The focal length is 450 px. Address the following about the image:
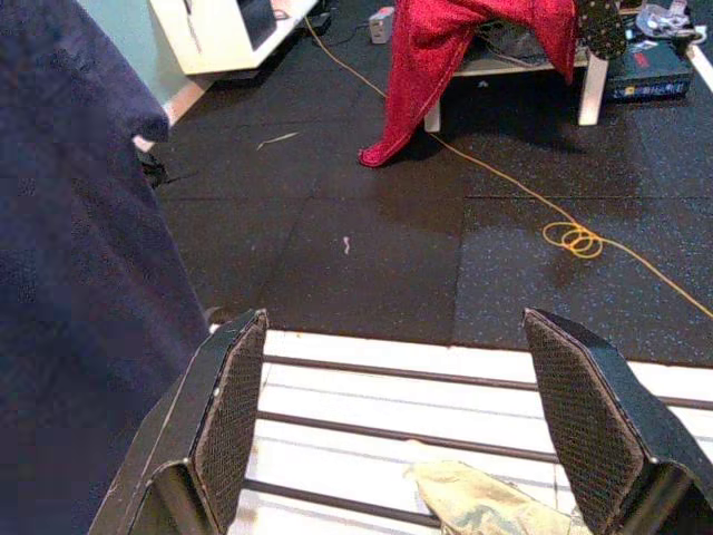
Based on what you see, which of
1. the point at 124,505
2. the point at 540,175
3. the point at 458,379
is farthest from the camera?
the point at 540,175

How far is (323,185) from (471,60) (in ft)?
1.66

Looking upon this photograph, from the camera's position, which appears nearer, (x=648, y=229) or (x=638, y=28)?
(x=648, y=229)

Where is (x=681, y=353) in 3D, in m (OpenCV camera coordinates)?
(0.541, 0.152, 0.750)

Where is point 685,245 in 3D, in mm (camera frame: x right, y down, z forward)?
(648, -35, 886)

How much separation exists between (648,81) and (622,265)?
2.001 feet

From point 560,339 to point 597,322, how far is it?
82.5cm

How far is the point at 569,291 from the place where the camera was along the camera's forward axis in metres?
0.87

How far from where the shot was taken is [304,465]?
0.78m

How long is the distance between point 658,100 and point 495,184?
0.53 metres

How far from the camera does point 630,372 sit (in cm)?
8.4

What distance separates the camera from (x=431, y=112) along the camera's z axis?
1.28 metres

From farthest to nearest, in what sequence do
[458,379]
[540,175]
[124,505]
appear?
[540,175], [458,379], [124,505]

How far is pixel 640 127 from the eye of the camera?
1.14 meters

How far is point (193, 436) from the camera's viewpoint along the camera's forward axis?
0.231ft

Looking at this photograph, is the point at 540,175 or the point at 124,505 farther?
the point at 540,175

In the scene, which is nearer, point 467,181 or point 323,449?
point 323,449

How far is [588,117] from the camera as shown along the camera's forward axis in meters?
1.17

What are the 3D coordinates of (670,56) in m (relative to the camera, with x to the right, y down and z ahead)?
(0.839, -0.559, 1.207)

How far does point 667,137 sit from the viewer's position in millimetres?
1096

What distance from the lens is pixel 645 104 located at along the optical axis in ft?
3.93

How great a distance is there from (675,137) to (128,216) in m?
1.24

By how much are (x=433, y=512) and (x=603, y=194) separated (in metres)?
0.79
